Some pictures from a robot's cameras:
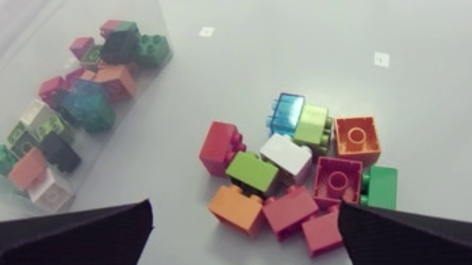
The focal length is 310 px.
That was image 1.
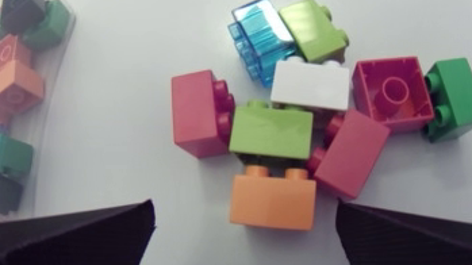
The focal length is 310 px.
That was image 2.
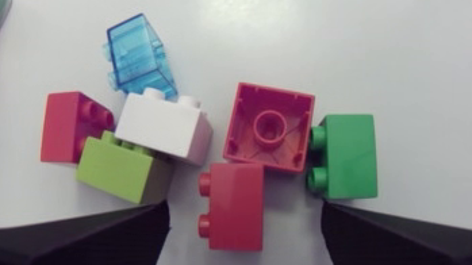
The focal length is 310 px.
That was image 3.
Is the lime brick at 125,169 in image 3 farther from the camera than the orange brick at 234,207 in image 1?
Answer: No
